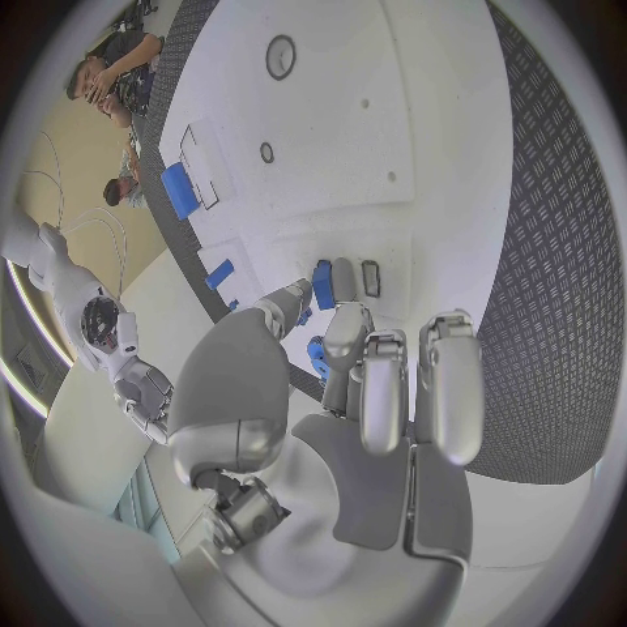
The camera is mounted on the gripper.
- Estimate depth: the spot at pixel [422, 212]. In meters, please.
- 0.07 m
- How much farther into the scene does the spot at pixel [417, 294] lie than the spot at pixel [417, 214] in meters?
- 0.03 m
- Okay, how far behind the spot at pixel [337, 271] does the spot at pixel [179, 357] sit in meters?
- 1.12 m
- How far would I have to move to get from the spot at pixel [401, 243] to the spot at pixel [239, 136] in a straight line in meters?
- 0.13 m
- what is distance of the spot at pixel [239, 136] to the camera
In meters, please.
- 0.10 m
